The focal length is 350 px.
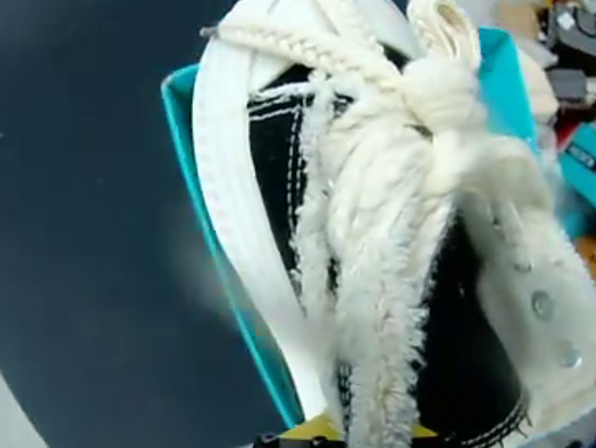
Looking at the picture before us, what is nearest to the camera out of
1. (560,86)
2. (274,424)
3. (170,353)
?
(170,353)

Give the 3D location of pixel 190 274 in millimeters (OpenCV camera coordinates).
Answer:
(-119, 51, 368)

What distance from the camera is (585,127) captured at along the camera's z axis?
3.508 ft

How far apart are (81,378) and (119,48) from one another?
38.7 cm

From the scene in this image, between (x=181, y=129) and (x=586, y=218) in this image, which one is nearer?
(x=181, y=129)

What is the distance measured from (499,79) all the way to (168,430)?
550 mm

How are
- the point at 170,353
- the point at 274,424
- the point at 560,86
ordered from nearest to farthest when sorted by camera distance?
the point at 170,353 → the point at 274,424 → the point at 560,86

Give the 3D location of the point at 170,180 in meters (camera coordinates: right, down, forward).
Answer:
(-0.136, -0.049, 0.355)

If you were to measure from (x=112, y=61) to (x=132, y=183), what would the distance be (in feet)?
0.48

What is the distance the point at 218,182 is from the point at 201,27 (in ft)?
1.06

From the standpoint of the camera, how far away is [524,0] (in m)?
1.18

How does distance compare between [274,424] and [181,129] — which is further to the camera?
[274,424]

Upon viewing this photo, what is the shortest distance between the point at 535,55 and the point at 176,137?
142.8 centimetres

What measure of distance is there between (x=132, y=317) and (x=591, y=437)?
3567 millimetres

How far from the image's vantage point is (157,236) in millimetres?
357

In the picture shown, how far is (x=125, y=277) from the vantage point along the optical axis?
13.90 inches

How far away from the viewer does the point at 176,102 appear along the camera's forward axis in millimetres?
211

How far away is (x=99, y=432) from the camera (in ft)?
1.18

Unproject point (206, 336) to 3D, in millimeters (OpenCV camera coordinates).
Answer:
(-108, 124, 377)

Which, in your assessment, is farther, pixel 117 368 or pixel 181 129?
pixel 117 368

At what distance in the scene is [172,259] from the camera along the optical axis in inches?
14.28

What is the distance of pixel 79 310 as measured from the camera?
344mm

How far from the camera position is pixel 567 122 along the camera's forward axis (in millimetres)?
1166
